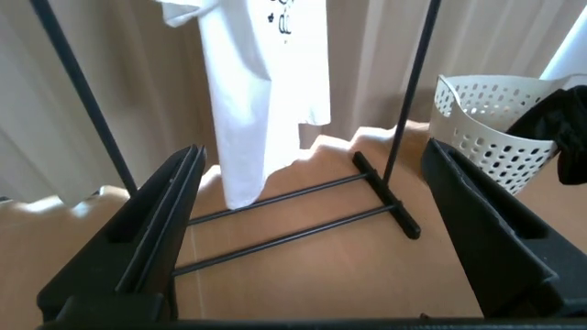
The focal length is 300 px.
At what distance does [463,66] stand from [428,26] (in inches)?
26.01

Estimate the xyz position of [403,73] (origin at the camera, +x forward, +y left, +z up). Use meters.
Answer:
(1.136, -0.422, 0.343)

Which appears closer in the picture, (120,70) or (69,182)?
(120,70)

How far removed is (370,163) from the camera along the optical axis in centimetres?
120.6

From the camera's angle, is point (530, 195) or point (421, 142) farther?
point (421, 142)

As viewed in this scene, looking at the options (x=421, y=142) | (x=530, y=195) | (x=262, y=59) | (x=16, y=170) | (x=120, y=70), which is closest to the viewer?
(x=262, y=59)

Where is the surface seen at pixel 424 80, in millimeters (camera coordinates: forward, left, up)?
(1197, -529, 336)

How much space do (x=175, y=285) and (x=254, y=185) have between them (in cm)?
44.5

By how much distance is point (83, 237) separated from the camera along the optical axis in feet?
3.220

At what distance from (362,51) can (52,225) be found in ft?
3.938

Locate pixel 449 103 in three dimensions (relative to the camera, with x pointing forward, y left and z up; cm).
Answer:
(90.9, -48.0, 18.6)

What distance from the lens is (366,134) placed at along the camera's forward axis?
1.325 meters

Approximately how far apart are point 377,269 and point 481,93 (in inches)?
29.66

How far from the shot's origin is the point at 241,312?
0.804 meters

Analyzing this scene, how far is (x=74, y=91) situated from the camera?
30.50 inches

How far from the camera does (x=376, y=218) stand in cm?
101.0

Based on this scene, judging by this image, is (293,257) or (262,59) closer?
(262,59)

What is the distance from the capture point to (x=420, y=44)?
0.710 m

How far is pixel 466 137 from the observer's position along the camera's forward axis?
2.854 feet

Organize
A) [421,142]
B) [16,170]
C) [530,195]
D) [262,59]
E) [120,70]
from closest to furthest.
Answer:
[262,59]
[120,70]
[16,170]
[530,195]
[421,142]

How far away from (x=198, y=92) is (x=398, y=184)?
0.769 m

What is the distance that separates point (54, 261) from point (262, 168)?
2.596 feet

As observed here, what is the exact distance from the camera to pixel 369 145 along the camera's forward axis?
1.290 m
